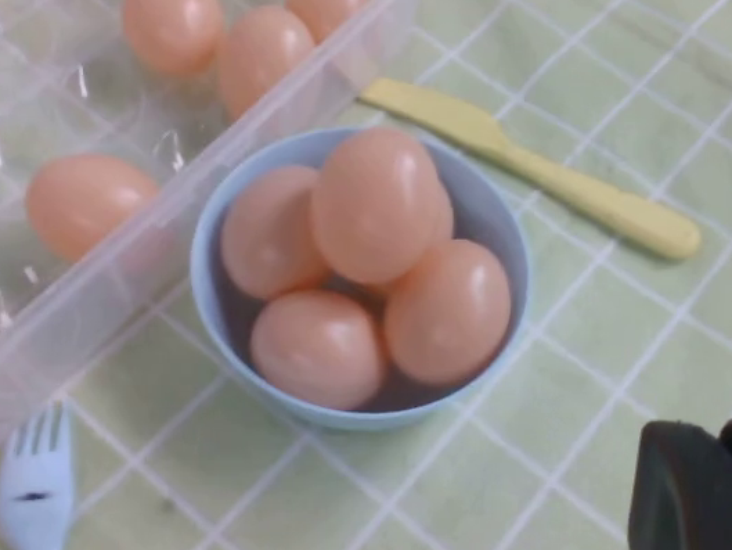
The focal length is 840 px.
Seen from the camera, the blue bowl near [213, 290] lies at a depth of 30.7 cm.
Of pixel [32, 236] and pixel [121, 506], the one in front from the camera's view is pixel [121, 506].
From the lens, pixel [602, 311] is about 34.9 cm away.
Of pixel [651, 468] and pixel [44, 197], the one sitting further away is pixel [44, 197].
